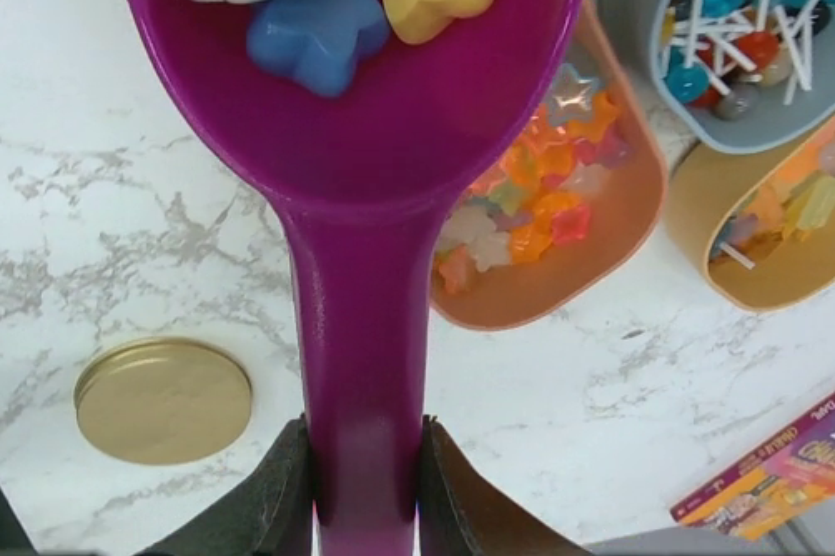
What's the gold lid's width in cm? 8.1
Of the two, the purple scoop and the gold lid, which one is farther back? gold lid
